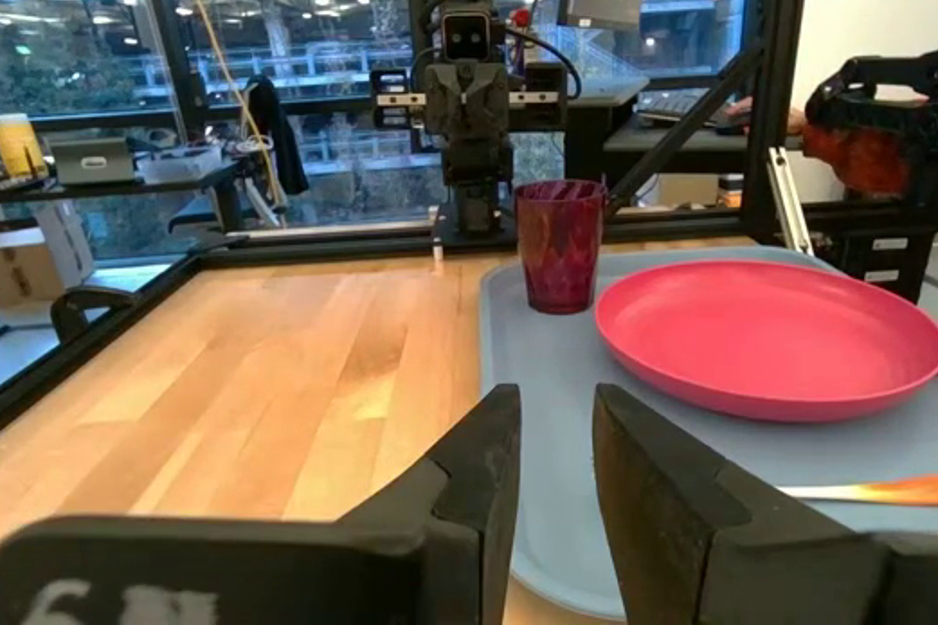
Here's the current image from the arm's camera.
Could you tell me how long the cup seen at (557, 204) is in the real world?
about 13.2 cm
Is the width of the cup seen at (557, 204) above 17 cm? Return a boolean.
false
